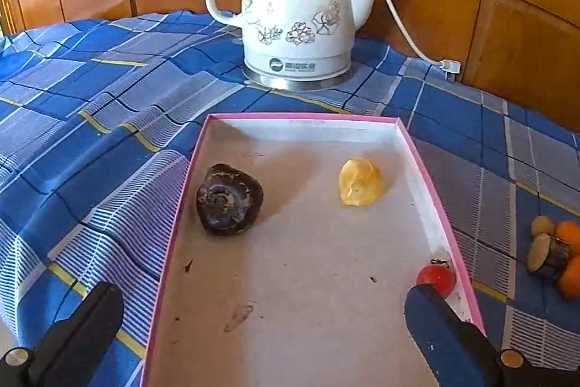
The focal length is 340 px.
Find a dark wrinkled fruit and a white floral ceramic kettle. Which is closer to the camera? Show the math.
Dark wrinkled fruit: pixel (229, 197), depth ≈ 23.7 cm
White floral ceramic kettle: pixel (294, 21), depth ≈ 35.8 cm
Depths: 23.7 < 35.8
Closer to the camera: dark wrinkled fruit
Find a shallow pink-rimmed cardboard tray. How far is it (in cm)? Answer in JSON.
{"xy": [437, 211], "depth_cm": 22.7}
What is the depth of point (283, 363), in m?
0.178
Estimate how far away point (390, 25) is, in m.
0.491
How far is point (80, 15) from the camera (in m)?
0.838
